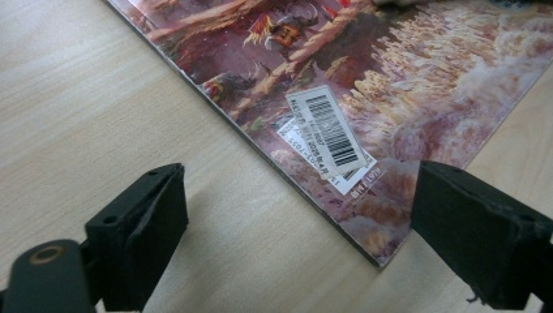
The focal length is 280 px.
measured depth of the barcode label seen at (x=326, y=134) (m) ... 0.113
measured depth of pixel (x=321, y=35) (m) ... 0.136
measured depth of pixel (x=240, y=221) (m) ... 0.105
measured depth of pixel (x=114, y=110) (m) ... 0.123
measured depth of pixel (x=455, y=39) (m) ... 0.138
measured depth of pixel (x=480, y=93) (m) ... 0.125
